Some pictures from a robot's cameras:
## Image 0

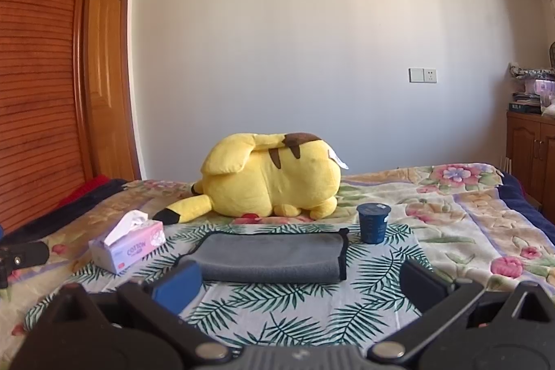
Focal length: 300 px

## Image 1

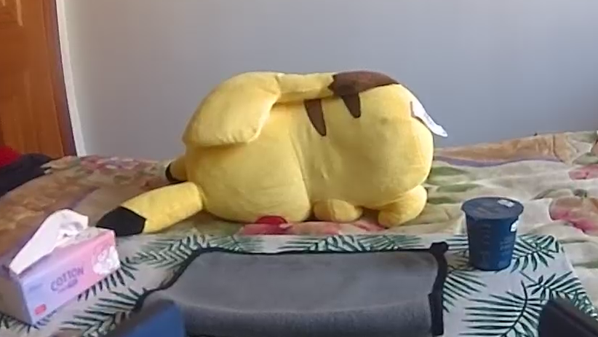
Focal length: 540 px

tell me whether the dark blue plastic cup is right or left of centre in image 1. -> Right
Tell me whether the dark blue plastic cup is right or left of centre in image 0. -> Right
